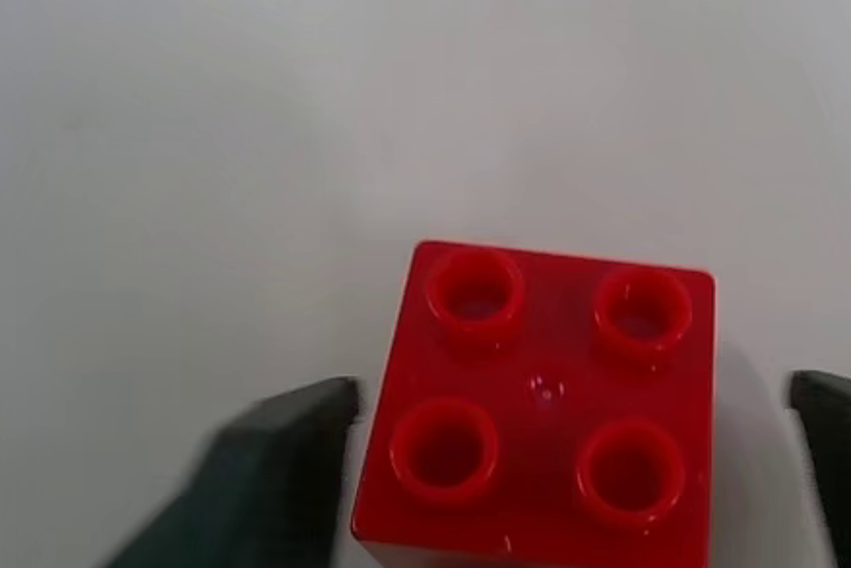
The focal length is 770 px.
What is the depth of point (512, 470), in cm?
7.8
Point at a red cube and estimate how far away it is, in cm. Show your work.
Location: (543, 429)
Edge pixels: (375, 413), (712, 453)
Span in the image = √((712 − 375)² + (453 − 413)²) = 339 px
Actual span ≈ 3.6 cm
Depth = focal length × actual span / span in the image = 770 × 3.6 / 339 = 8.2 cm
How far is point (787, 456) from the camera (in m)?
0.105
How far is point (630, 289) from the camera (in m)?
0.087
